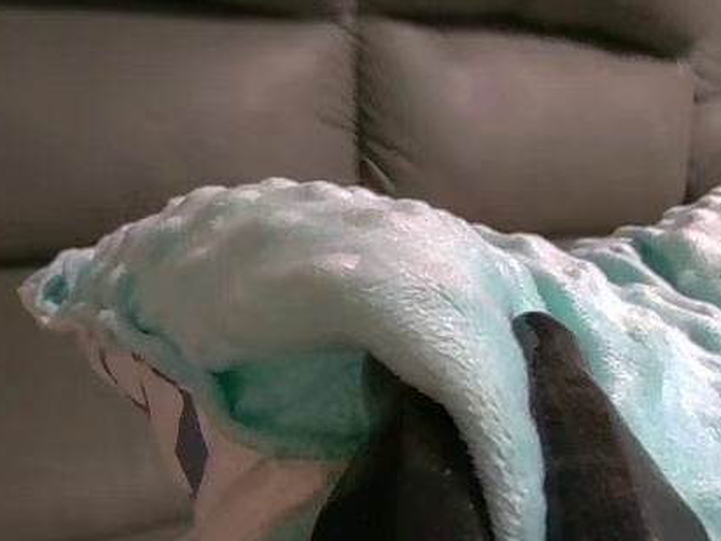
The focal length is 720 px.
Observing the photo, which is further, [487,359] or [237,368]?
[237,368]

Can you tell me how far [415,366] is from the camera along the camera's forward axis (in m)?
0.069

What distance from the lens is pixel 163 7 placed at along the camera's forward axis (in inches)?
32.62

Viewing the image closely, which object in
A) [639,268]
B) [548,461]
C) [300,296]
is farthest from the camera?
[639,268]

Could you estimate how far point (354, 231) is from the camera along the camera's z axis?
9.7 cm

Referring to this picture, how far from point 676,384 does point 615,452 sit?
54 mm

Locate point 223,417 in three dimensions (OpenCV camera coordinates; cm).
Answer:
(-2.1, 2.3, 11.2)

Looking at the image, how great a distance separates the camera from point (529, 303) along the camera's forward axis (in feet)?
0.356

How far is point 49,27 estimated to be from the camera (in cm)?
82.7

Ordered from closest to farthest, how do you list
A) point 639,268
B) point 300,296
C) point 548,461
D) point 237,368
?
point 548,461
point 300,296
point 237,368
point 639,268

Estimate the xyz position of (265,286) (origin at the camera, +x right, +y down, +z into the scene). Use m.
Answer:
(-0.013, 0.002, 0.098)

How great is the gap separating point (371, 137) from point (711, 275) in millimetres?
767

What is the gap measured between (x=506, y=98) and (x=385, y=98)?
16.5cm

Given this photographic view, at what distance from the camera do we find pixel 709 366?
0.391 feet

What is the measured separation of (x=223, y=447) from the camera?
4.64 inches

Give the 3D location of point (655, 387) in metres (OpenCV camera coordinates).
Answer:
(0.046, 0.018, 0.106)

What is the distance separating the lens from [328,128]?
870 millimetres

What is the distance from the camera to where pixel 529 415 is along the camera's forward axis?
2.65 inches

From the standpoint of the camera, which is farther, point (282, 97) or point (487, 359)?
point (282, 97)

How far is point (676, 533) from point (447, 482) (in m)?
0.020

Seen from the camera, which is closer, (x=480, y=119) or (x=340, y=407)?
(x=340, y=407)

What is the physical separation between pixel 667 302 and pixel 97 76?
79.5cm

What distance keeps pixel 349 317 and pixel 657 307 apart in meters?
0.080
